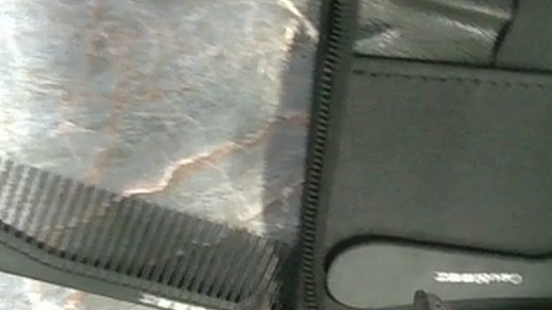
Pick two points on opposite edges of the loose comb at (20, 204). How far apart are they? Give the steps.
Physical size ~ 2.7 cm
Edge pixels: (2, 270), (31, 167)
Size in pixels = sqrt((31 - 2)**2 + (270 - 167)**2) = 107 px
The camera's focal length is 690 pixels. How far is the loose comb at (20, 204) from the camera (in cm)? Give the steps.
Depth = focal length * physical size / size in pixels = 690 * 2.7 / 107 = 17.4 cm
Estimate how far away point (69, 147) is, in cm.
16.5
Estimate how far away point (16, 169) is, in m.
0.163
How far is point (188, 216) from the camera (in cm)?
18.3
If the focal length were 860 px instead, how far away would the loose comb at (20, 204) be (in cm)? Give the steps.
Depth = focal length * physical size / size in pixels = 860 * 2.7 / 107 = 21.7 cm
